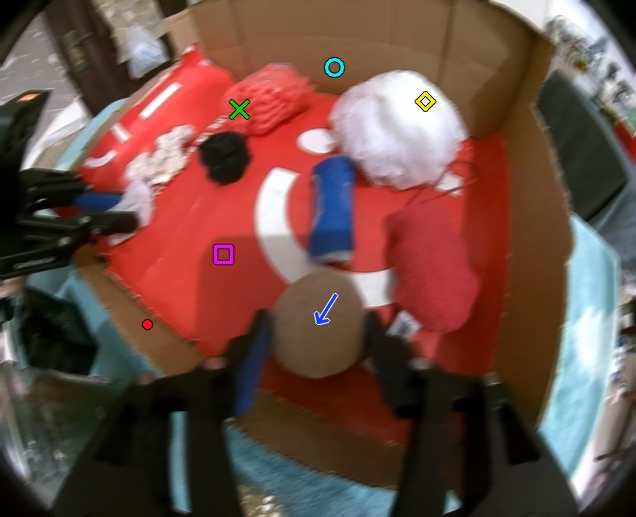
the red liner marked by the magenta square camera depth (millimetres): 151
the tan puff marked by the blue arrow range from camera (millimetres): 110
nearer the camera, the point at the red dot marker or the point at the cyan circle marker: point at the red dot marker
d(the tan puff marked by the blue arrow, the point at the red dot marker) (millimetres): 97
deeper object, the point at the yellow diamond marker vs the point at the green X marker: point at the green X marker
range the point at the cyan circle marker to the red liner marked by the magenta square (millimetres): 200
